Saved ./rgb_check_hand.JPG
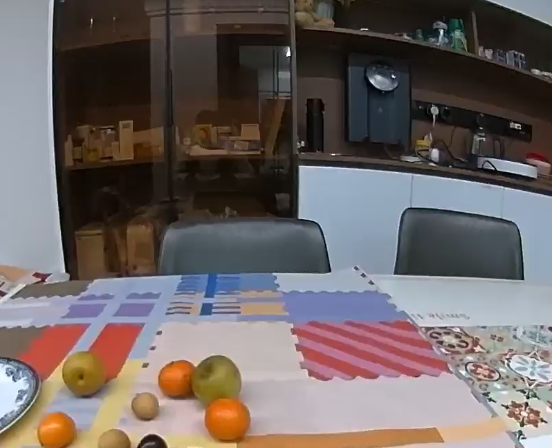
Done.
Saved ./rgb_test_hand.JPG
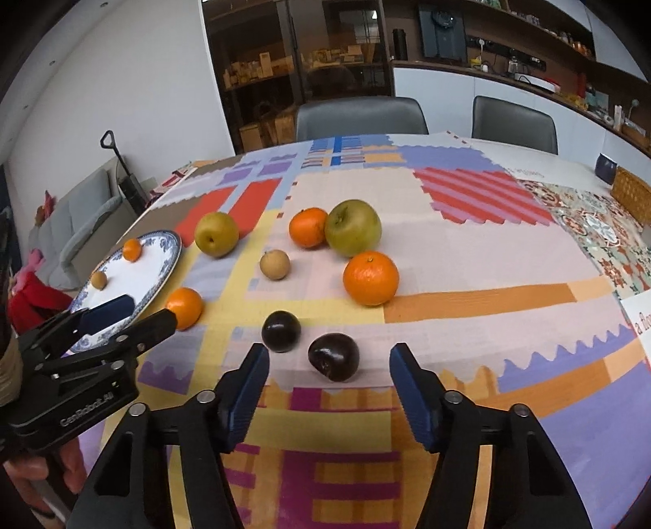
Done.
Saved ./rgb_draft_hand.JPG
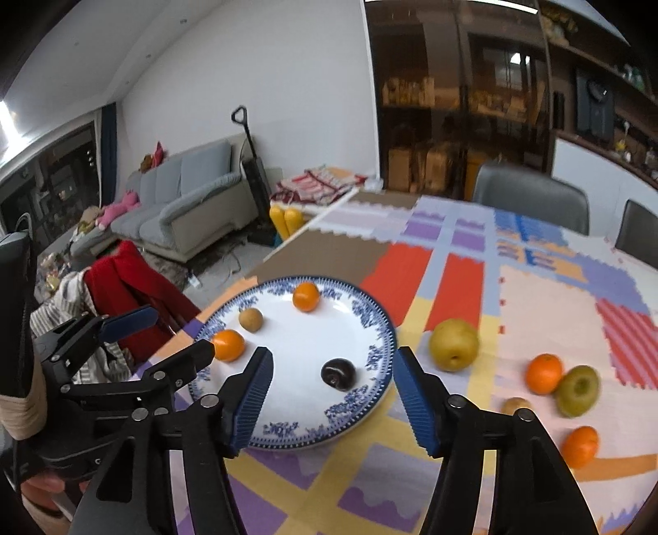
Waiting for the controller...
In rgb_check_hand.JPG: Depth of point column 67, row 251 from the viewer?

4.8ft

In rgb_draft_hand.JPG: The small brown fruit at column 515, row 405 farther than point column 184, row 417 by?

0.3ft

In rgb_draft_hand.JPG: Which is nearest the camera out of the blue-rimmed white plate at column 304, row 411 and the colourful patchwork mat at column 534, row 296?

The blue-rimmed white plate

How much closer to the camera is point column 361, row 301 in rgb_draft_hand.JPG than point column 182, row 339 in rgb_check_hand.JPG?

0.9ft

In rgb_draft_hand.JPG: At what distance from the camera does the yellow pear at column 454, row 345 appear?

0.6ft

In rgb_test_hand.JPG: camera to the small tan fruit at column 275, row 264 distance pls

0.7ft

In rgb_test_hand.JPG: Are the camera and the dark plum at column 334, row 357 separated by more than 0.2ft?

Yep

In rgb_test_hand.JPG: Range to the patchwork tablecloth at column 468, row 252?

0.7ft

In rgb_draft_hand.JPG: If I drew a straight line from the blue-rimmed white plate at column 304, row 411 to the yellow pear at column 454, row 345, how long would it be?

0.5ft

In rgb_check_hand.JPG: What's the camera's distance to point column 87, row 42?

4.5ft

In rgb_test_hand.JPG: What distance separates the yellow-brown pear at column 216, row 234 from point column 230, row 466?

0.7ft

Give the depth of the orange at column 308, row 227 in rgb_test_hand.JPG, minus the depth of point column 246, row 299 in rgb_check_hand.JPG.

-1.6ft

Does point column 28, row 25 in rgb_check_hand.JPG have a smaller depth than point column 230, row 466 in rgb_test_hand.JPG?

Nope

